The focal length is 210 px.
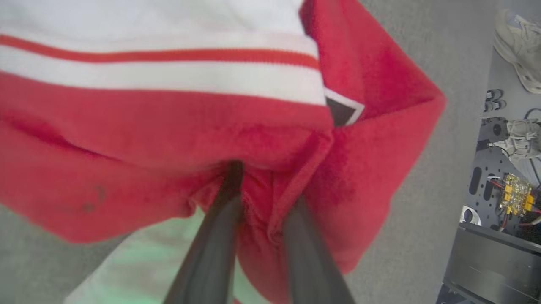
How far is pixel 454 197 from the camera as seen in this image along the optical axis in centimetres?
16.1

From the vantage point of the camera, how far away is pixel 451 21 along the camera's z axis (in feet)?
0.515

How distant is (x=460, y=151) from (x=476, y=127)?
31 millimetres

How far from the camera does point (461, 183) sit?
163mm

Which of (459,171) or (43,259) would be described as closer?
(43,259)

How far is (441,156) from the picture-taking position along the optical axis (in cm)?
15.5

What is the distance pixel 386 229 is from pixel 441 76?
0.407 ft

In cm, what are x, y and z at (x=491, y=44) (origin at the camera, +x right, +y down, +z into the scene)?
(20.4, -9.4, 17.3)

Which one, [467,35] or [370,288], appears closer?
[370,288]

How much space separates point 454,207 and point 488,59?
13.7 cm

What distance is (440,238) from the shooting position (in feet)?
0.516

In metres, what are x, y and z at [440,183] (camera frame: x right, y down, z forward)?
(0.134, 0.029, 0.155)

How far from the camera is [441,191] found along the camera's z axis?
0.156 meters

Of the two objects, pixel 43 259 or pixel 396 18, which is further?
pixel 396 18

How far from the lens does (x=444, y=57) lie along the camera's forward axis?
0.507ft

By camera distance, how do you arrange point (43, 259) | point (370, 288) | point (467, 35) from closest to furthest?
point (43, 259), point (370, 288), point (467, 35)

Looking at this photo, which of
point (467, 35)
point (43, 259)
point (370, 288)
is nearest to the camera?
point (43, 259)

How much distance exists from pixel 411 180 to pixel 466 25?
0.471 ft

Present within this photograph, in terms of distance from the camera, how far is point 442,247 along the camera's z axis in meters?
0.158

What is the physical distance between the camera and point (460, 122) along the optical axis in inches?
6.34

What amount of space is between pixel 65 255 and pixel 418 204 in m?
0.222

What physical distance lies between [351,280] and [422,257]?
2.60 inches

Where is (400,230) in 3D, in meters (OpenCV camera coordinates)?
(0.095, 0.061, 0.145)
